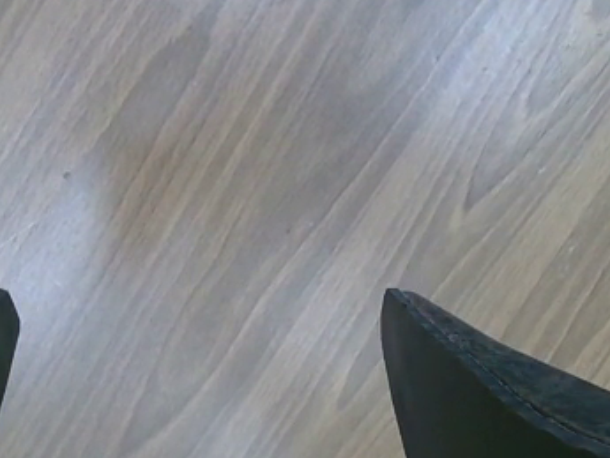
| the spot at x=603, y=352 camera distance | 315 millimetres |
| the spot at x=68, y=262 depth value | 270 millimetres |
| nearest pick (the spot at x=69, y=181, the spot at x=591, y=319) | The spot at x=69, y=181 |
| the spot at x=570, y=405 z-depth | 85 millimetres |
